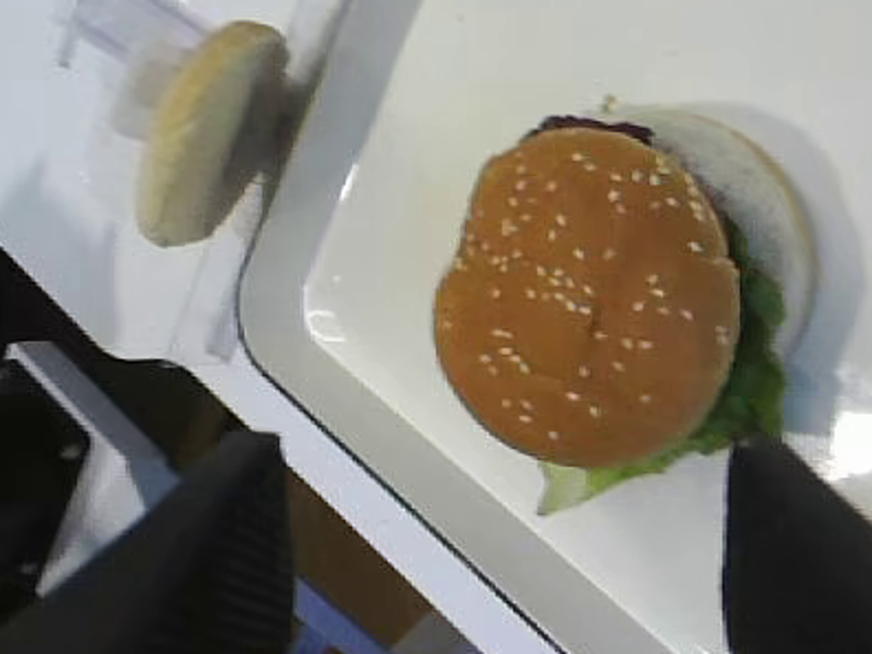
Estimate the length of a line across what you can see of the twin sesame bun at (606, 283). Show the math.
True size ≈ 7.8 cm
Edge pixels: (462, 233), (739, 329)
Size in the image = √((739 - 462)² + (329 - 233)²) = 293 px
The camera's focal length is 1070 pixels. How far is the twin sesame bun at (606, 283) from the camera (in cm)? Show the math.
Depth = focal length · true size / size in the image = 1070 · 7.8 / 293 = 28.5 cm
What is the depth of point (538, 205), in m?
0.272
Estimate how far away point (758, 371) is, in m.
0.286
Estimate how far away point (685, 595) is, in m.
0.106
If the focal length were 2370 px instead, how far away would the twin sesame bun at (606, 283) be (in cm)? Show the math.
Depth = focal length · true size / size in the image = 2370 · 7.8 / 293 = 63.1 cm
